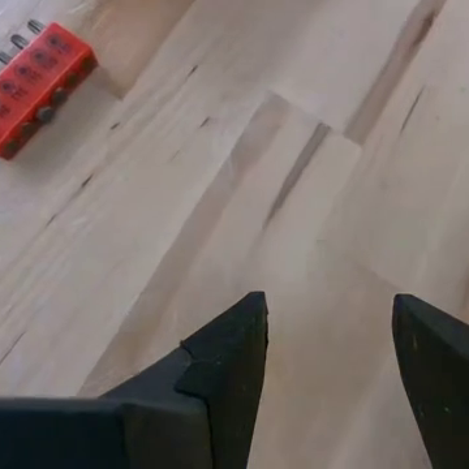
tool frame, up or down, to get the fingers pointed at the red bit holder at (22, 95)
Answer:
Up
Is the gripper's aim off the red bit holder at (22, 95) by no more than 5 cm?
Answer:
No
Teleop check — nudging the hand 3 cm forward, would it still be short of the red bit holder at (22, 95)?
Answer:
Yes
